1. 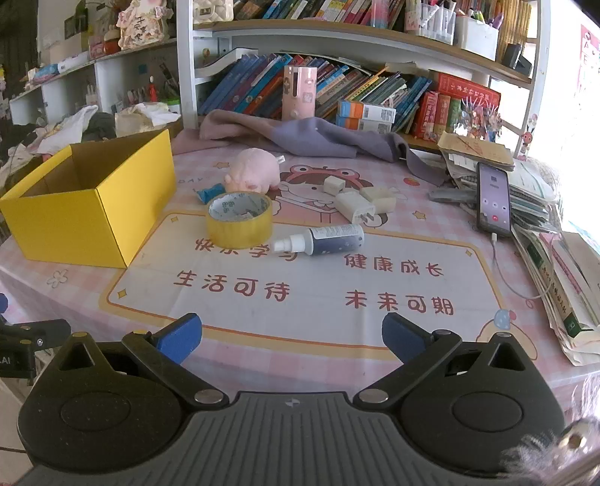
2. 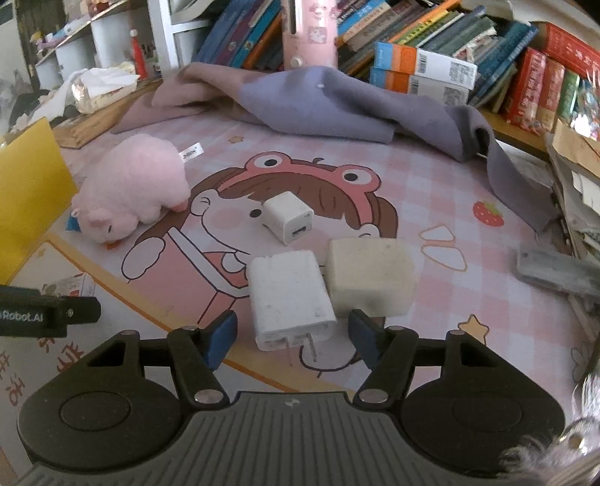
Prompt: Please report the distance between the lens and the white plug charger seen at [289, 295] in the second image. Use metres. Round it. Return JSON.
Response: {"result_m": 0.15}

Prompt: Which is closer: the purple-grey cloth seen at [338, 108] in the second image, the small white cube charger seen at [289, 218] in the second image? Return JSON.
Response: {"result": "small white cube charger"}

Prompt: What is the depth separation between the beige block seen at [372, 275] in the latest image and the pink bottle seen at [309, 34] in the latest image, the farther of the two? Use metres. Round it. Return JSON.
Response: {"result_m": 0.15}

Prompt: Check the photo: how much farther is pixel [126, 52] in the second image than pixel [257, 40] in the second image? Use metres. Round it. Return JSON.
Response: {"result_m": 0.21}

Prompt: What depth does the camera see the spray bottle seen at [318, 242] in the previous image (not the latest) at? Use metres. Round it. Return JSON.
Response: {"result_m": 0.33}

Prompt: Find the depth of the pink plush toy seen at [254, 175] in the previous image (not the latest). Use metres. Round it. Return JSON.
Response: {"result_m": 0.41}

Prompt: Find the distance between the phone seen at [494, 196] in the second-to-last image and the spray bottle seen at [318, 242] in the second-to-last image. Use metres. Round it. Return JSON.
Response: {"result_m": 0.37}

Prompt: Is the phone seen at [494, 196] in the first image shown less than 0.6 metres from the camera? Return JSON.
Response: {"result": true}

